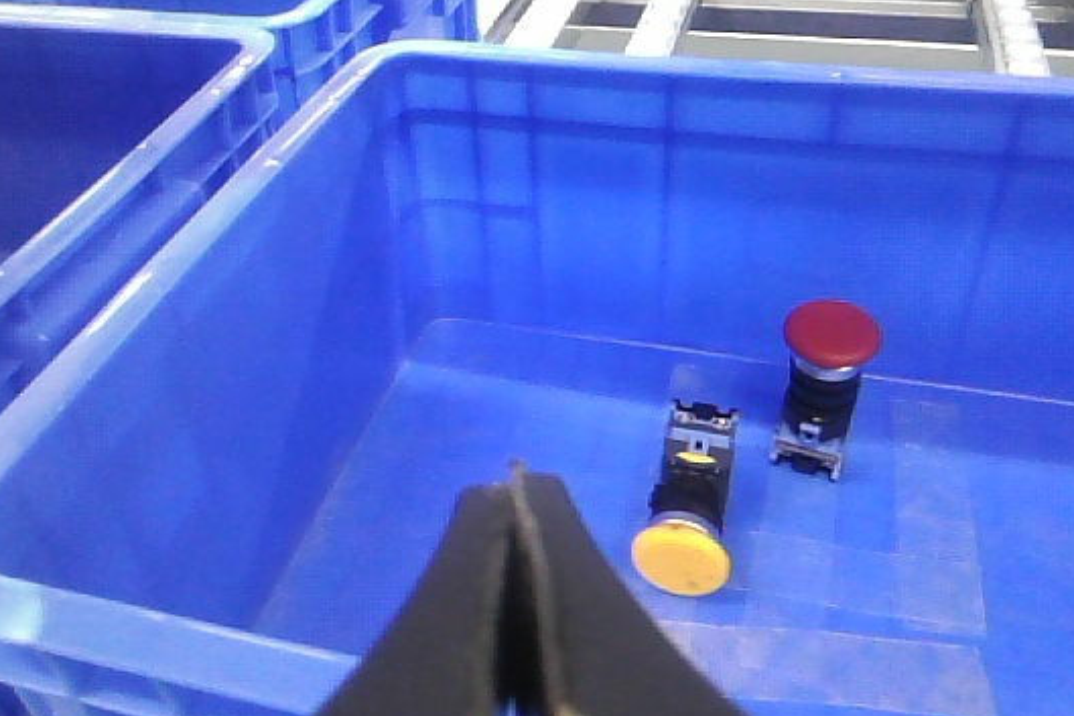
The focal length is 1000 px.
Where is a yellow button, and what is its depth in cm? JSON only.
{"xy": [677, 554], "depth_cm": 39.6}
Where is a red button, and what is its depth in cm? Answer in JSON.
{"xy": [831, 335], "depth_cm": 41.1}
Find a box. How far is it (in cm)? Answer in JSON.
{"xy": [496, 250], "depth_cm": 51.3}
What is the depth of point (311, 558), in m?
0.429
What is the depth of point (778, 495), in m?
0.443
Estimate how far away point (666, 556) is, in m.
0.399
